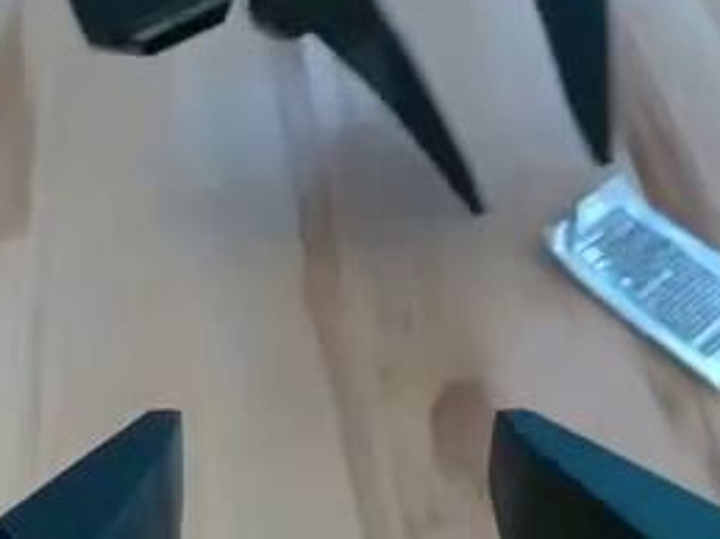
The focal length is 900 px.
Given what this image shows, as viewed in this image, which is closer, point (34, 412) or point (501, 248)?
point (34, 412)

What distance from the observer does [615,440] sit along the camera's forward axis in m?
0.221

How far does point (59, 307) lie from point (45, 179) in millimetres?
52

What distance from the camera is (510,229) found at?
0.260m

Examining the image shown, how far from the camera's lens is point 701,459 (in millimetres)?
217

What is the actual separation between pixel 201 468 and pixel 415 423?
54mm

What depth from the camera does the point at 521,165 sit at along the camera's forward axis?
0.273 meters

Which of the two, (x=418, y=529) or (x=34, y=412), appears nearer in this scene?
(x=418, y=529)

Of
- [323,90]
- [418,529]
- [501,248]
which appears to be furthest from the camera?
[323,90]

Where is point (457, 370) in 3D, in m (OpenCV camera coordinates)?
(0.024, 0.026, 0.234)

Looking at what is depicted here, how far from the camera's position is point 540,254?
254mm

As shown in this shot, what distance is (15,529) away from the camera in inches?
2.78

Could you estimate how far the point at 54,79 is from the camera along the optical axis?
312 millimetres

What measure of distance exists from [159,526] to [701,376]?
175mm

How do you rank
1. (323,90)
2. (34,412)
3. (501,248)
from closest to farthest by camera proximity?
(34,412) < (501,248) < (323,90)

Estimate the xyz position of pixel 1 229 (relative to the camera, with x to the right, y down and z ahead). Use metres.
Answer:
(-0.113, -0.013, 0.273)

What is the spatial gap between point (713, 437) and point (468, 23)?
0.160 m

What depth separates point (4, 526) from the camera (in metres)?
0.071

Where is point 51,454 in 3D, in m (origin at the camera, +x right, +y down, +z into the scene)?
(-0.080, 0.048, 0.226)

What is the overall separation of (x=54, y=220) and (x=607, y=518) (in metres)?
0.229

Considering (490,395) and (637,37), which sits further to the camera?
(637,37)

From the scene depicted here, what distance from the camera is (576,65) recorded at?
23.0 cm

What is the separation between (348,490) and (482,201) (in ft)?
0.311
